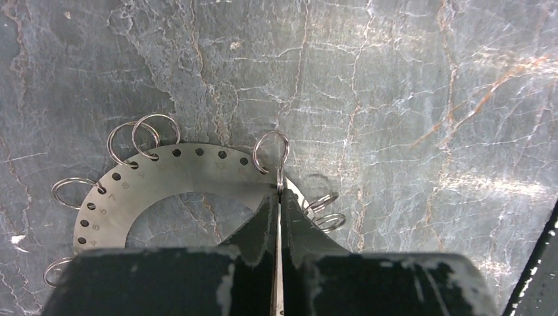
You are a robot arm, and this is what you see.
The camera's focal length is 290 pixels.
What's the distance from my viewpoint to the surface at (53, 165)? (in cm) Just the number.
14.4
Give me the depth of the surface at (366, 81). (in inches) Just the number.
5.9
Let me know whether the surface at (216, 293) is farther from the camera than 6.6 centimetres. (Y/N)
N
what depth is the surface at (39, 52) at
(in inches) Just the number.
5.1
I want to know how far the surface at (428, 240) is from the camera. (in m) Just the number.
0.189
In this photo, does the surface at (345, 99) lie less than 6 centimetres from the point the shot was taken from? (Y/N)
N
